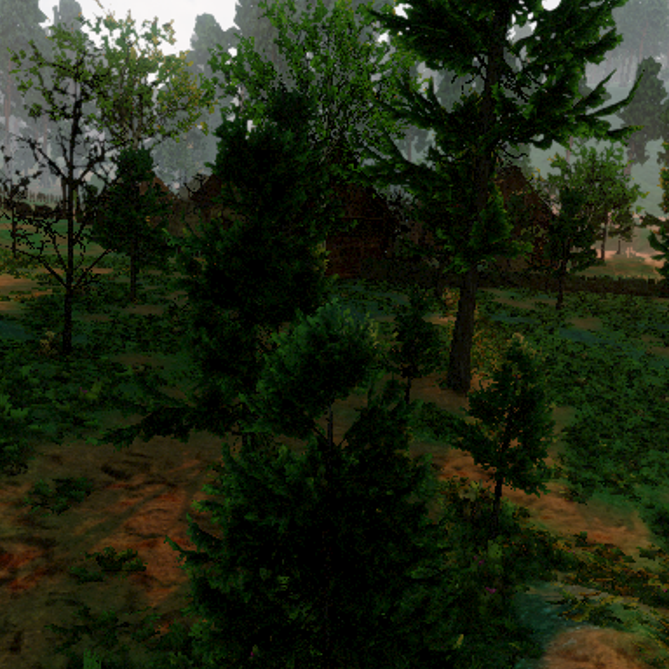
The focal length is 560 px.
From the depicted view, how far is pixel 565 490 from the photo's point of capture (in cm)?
1274

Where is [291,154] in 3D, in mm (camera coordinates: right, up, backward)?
(-580, 2571, -7769)

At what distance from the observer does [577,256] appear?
88.4 ft

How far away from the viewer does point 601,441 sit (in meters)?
15.7

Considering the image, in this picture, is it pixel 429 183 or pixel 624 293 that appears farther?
pixel 624 293

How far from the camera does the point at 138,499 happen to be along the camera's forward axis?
9795mm

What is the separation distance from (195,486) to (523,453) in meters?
5.83

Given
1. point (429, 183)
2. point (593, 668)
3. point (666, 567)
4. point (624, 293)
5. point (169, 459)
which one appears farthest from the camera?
point (624, 293)

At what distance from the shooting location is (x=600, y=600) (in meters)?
6.96

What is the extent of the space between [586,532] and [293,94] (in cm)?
1763

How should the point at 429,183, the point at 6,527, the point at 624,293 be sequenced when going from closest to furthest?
the point at 6,527
the point at 429,183
the point at 624,293

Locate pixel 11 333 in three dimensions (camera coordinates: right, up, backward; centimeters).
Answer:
(-916, 11, -1659)

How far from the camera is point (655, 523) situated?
11.5 metres

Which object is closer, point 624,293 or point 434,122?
point 434,122

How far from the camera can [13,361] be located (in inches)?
549

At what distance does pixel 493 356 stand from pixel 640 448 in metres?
6.96

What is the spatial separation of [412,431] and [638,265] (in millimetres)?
41864

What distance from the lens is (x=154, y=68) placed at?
44.4m

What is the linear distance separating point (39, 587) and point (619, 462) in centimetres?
1332

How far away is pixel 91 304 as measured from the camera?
21639 millimetres

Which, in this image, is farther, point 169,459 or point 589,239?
point 589,239

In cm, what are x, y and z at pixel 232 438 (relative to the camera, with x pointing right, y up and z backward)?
(-227, -230, -1305)

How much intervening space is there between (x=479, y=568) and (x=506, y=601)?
742 mm
